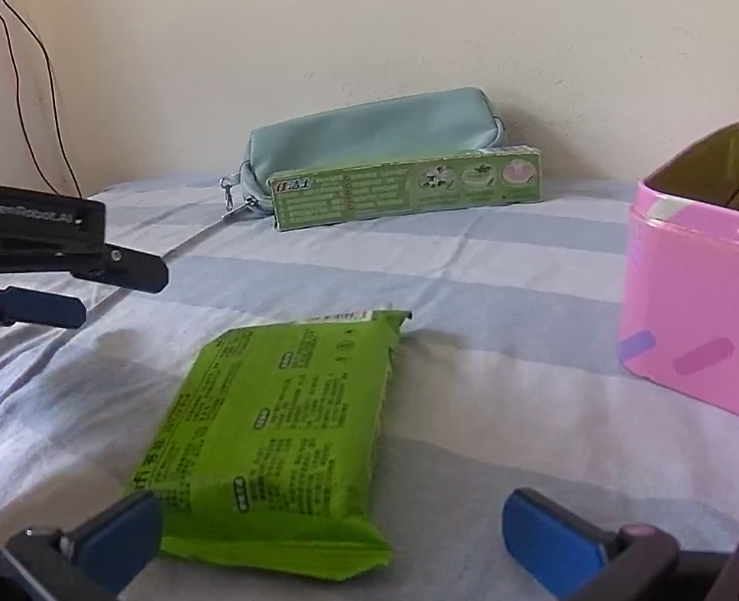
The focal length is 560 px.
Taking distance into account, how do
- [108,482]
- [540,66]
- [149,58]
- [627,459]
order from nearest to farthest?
[627,459] → [108,482] → [540,66] → [149,58]

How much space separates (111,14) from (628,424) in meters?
0.754

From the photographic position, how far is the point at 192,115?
2.144 feet

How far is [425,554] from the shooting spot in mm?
145

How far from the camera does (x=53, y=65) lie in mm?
724

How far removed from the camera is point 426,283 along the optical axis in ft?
0.980

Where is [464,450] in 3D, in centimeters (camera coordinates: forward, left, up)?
(18.1, -3.1, -4.9)

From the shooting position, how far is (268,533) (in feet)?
0.483

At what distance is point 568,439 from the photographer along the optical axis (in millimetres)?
176

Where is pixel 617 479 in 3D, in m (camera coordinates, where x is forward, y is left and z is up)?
(0.156, -0.076, -0.053)

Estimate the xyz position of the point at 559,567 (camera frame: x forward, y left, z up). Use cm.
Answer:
(9.9, -3.8, -5.1)

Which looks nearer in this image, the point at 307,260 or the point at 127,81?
the point at 307,260

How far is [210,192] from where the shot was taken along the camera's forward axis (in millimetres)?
580

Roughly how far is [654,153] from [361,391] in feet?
1.271

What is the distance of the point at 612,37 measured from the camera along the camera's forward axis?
15.99 inches

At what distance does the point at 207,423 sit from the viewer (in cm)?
17.5

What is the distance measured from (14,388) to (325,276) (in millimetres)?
188

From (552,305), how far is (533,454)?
10.4 centimetres

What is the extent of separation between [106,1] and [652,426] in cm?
77.0

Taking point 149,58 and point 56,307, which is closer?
point 56,307

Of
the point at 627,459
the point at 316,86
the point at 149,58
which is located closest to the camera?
the point at 627,459

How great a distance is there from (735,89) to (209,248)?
1.438 feet

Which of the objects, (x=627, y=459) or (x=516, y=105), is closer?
(x=627, y=459)
